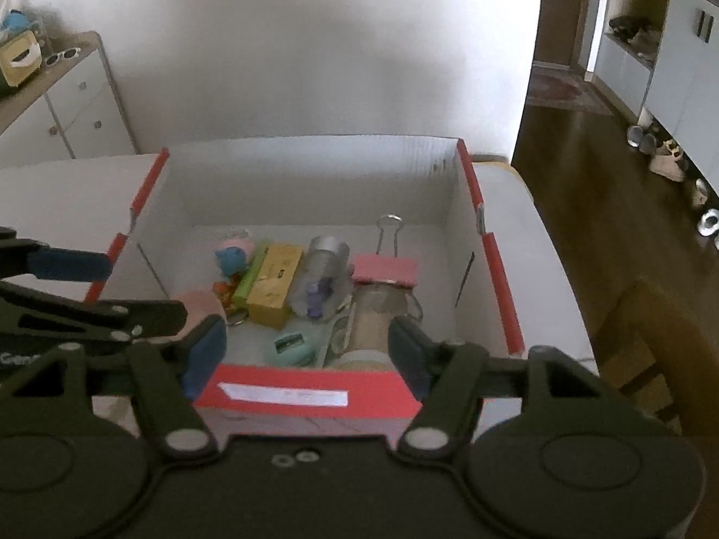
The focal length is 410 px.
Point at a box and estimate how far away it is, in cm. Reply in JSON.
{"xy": [267, 300], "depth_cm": 33.0}
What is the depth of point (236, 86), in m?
1.170
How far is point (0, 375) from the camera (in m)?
0.097
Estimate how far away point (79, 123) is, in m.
1.004
